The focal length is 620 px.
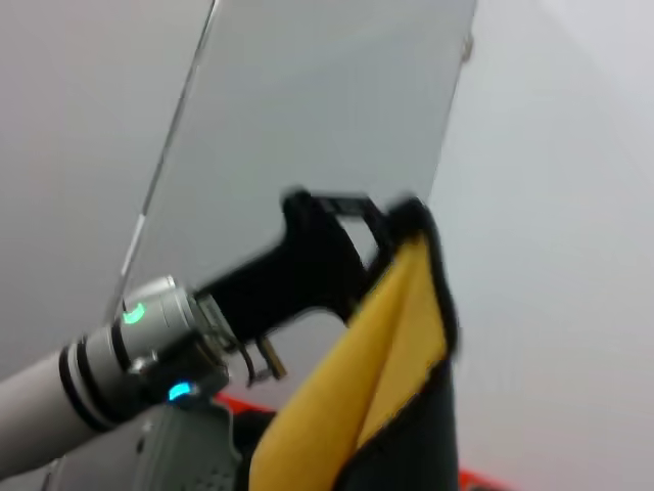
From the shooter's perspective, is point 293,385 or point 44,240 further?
point 293,385

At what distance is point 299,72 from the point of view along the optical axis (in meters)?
0.85

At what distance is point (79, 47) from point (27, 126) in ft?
0.36

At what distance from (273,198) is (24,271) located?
307 millimetres

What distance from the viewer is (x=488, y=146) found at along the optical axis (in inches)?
35.35

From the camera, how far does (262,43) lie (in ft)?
2.69

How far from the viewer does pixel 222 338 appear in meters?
0.36

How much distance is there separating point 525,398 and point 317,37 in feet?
1.79

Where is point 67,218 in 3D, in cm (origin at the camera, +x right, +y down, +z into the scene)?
(-29.2, -3.3, 68.6)

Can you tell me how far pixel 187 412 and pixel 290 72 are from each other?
0.50 m

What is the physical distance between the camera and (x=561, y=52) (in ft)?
2.81

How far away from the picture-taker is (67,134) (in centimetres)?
69.0

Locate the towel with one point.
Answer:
(357,399)

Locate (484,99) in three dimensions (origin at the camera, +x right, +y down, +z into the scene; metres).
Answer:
(0.227, -0.224, 0.937)

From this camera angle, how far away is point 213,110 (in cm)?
77.9

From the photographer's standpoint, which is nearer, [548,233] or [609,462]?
[609,462]

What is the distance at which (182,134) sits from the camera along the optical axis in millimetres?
757

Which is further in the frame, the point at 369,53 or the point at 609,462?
the point at 369,53
